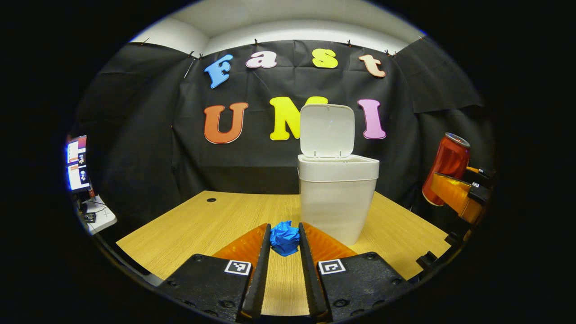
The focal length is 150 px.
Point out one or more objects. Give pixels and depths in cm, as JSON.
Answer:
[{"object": "crumpled paper", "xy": [285, 237], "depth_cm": 11.6}]

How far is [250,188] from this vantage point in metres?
0.812

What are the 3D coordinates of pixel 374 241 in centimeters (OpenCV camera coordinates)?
(28.5, 27.7, 34.0)

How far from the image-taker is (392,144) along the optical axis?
29.07 inches

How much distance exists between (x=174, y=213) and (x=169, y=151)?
0.442 meters

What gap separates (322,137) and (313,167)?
0.214 m

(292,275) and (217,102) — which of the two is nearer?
(292,275)

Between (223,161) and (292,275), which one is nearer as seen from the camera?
(292,275)

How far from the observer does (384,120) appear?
2.437 feet

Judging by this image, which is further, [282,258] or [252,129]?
[252,129]

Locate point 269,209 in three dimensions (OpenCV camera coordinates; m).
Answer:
(-0.076, 0.227, 0.647)

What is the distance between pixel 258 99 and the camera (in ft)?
2.481

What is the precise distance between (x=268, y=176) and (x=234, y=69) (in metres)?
0.846

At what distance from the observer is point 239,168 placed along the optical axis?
0.794 m

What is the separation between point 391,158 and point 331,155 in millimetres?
596

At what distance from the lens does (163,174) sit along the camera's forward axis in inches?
24.19

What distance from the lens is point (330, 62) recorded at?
722 mm

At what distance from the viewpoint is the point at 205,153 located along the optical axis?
766mm
